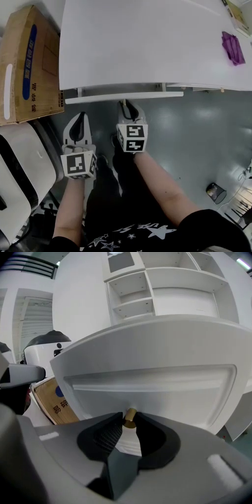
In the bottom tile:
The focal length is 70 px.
Estimate the distance that separates the small brass knob at (x=130, y=416) and the surface at (x=101, y=339).
a: 7 inches
b: 4 inches

b

What's the z-distance of the small brass knob at (x=130, y=416) from the camera?
a: 4 inches
b: 2 inches

a

6 inches — is the surface at (x=101, y=339) closer than that to the camera?
a: No
b: Yes

b

State how much farther from the camera the surface at (x=91, y=348) is than the surface at (x=163, y=336). [inches] A rough figure will do.

1 inch

The surface at (x=131, y=418) — depth?
a: 4 inches
b: 2 inches

a

I want to know how far the surface at (x=133, y=329) is from the camera.
a: 4 inches
b: 1 inch
c: 3 inches
d: 2 inches

c

what is distance between the surface at (x=131, y=418) and the surface at (x=175, y=339)
a: 20 inches
b: 44 inches
c: 4 inches
d: 9 inches

c

